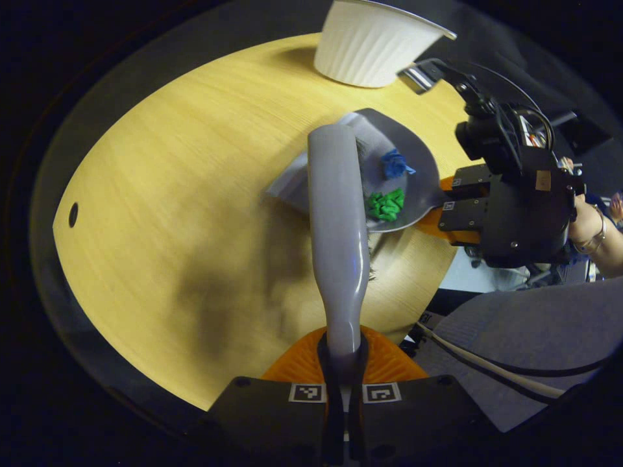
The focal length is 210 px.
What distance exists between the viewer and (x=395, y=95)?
253 millimetres

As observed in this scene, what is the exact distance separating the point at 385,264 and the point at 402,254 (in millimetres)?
26

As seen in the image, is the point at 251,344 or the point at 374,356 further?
the point at 251,344

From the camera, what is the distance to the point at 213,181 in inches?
8.25

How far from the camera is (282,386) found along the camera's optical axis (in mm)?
64

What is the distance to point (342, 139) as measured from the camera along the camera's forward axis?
0.120m

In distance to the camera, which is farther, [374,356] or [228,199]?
[228,199]

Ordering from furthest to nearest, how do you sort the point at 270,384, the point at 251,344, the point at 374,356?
the point at 251,344
the point at 374,356
the point at 270,384

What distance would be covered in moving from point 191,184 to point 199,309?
0.158 metres

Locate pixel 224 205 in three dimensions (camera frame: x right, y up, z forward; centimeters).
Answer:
(-9.4, 3.3, 20.6)

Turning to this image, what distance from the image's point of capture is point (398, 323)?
0.702ft

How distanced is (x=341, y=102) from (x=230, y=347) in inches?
15.46

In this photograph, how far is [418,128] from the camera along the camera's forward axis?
0.817 feet

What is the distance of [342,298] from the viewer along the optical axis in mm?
106

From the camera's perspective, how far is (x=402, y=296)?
0.718 feet

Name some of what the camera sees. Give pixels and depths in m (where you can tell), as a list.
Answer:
- white ribbed garbage bin [376, 42]
- green paper ball [386, 204]
- blue paper ball [394, 163]
- desk [174, 214]: 0.197 m

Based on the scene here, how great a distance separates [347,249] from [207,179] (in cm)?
19.0

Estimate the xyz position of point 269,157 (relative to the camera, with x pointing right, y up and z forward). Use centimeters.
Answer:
(-5.2, 10.1, 22.5)
